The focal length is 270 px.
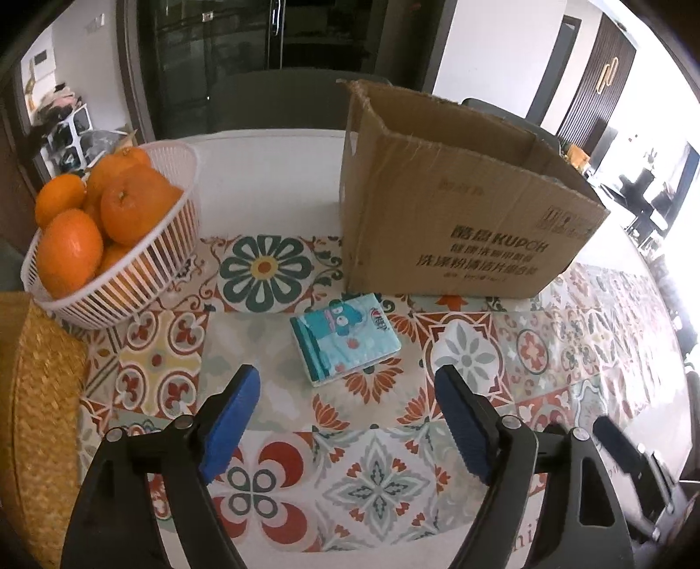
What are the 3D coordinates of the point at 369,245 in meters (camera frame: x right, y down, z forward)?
(0.016, -0.037, 0.190)

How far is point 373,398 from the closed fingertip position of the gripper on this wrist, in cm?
8.5

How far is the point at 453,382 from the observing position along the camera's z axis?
0.10 metres

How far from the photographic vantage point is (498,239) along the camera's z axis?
0.18 metres

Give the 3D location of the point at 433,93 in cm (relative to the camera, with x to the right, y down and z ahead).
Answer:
(42.3, -99.4, 98.1)

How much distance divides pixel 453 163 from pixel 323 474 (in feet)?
0.73

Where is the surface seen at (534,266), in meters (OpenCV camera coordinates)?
(0.181, -0.030, 0.213)

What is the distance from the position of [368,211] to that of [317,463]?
179 millimetres

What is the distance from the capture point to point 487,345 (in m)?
0.24

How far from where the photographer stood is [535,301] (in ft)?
0.91

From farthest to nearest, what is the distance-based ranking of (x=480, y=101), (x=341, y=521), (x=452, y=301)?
(x=480, y=101) > (x=452, y=301) > (x=341, y=521)

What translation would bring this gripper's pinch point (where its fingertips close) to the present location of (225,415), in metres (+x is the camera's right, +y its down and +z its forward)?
(-0.041, 0.005, -0.052)

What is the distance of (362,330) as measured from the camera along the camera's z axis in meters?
0.20

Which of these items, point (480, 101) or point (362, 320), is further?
point (480, 101)

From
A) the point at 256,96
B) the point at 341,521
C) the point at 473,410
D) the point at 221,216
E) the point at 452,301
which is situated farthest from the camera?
the point at 256,96

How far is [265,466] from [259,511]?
0.123 ft

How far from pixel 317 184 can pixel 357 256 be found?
18.8 centimetres

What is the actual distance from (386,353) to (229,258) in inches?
7.10

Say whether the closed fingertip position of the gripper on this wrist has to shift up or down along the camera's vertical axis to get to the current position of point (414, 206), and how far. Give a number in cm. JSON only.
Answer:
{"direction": "up", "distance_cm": 9.2}

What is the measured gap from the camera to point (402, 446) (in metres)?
0.18

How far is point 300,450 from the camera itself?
173 mm

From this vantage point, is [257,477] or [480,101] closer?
[257,477]

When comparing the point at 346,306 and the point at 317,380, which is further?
the point at 346,306

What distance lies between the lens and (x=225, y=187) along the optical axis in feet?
1.05

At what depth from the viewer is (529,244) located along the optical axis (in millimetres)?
187

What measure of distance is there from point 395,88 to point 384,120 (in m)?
0.04

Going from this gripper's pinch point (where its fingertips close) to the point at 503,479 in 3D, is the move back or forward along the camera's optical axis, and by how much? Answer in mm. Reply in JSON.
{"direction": "back", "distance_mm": 83}
